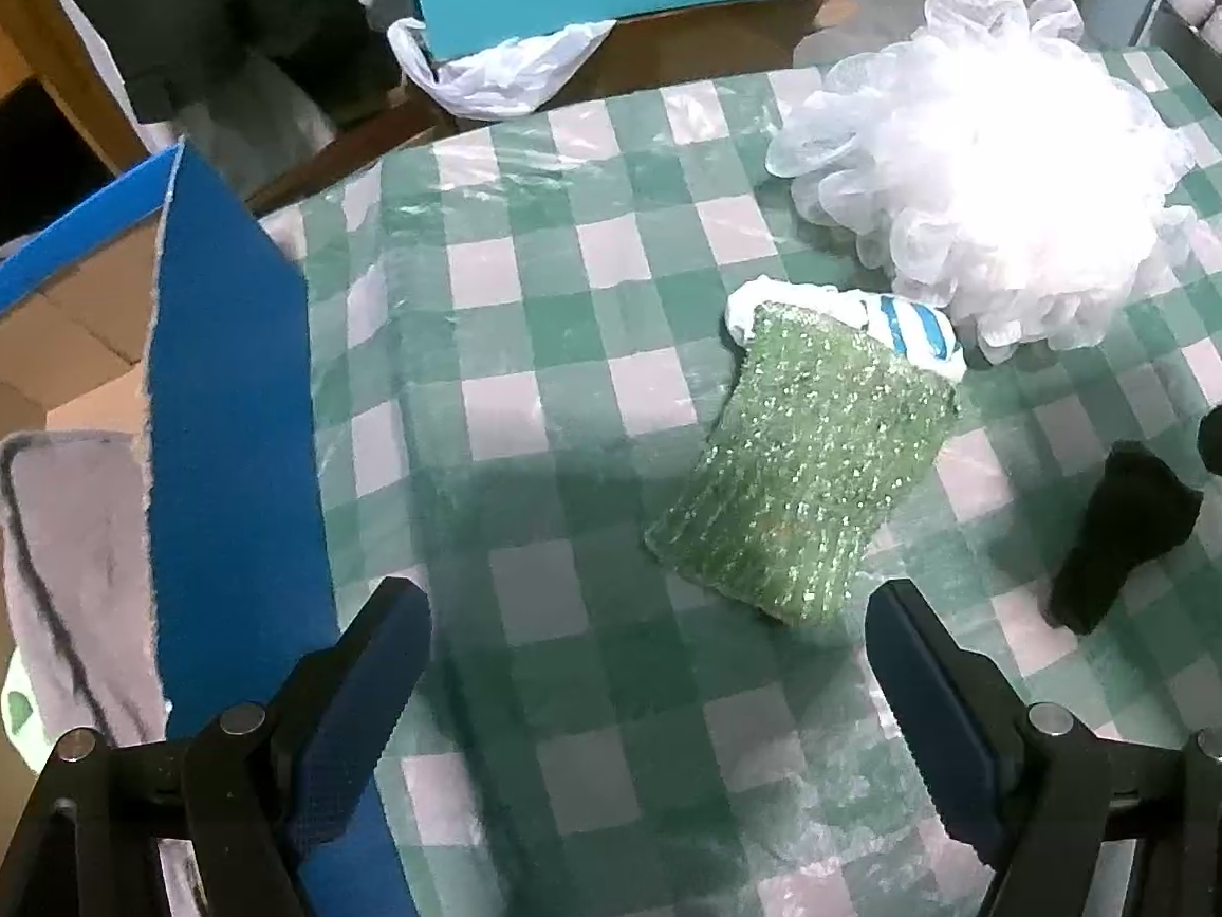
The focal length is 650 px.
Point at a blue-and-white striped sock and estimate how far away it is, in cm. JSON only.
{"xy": [907, 330], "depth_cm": 22.0}
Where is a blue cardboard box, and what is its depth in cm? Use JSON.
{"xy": [224, 416], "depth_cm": 18.4}
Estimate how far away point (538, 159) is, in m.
0.295
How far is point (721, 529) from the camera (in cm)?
22.7
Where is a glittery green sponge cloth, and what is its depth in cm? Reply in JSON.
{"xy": [801, 474], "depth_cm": 22.1}
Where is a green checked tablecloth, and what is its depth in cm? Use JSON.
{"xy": [607, 765], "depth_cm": 19.5}
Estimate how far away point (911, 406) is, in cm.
20.9
